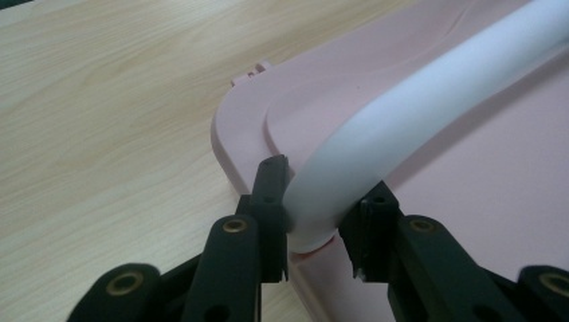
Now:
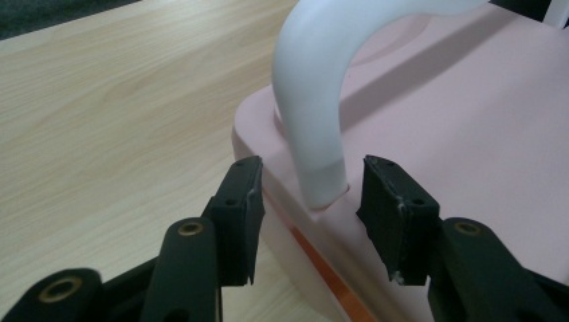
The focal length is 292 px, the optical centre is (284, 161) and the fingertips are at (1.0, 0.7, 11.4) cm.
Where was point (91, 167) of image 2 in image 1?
[68, 156]
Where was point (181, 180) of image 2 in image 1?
[164, 173]
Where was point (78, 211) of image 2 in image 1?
[52, 204]
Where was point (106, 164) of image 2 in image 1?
[84, 154]
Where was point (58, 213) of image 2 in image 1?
[30, 207]
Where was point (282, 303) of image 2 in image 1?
[279, 304]
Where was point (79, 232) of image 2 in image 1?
[53, 227]
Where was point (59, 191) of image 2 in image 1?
[33, 182]
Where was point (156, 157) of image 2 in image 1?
[138, 147]
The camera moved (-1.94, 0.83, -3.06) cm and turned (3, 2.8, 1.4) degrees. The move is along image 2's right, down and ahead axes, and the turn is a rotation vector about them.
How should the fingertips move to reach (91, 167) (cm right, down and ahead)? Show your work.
Match in image 1: (68, 156)
Lens distortion: small
Without the rotation = (68, 156) rotated by (-3, -2.8, -1.4) degrees = (45, 177)
Parallax in x = 45 − 91 = -46 px
Pixels from centre = 45 − 284 = -239 px
Depth = (focal length × move right − pixels from centre × move ahead) ÷ parallax = (292 × (-1.94) − (-239) × (-3.06)) ÷ (-46) = (-566.48 − 731.34) ÷ (-46) = -1297.82 ÷ (-46) = 28.2 cm
Right of the camera ≈ -18.8 cm
Down from the camera ≈ 0.6 cm
From the fingertips = (right, down, depth) − fingertips = (-18.8, 0.6, 28.2) − (1.0, 0.7, 11.4) = (-19.8, -0.1, 16.8) cm
If I closed now, would that point be between the fingertips? no
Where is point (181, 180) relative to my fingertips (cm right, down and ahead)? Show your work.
Match in image 1: (164, 173)
Lens distortion: small
Without the rotation = (164, 173) rotated by (-3, -2.8, -1.4) degrees = (147, 192)
Parallax in x = 147 − 181 = -34 px
Pixels from centre = 147 − 284 = -137 px
Depth = (focal length × move right − pixels from centre × move ahead) ÷ parallax = (292 × (-1.94) − (-137) × (-3.06)) ÷ (-34) = (-566.48 − 419.22) ÷ (-34) = -985.7 ÷ (-34) = 29.0 cm
Right of the camera = (x − centre x) × depth ÷ focal length = (181 − 284) × 29.0 ÷ 292 = -10.2 cm
Down from the camera = (y − centre y) × depth ÷ focal length = (180 − 161) × 29.0 ÷ 292 = 1.9 cm
From the fingertips = (right, down, depth) − fingertips = (-10.2, 1.9, 29.0) − (1.0, 0.7, 11.4) = (-11.2, 1.2, 17.6) cm
If I closed now, would that point be between the fingertips? no
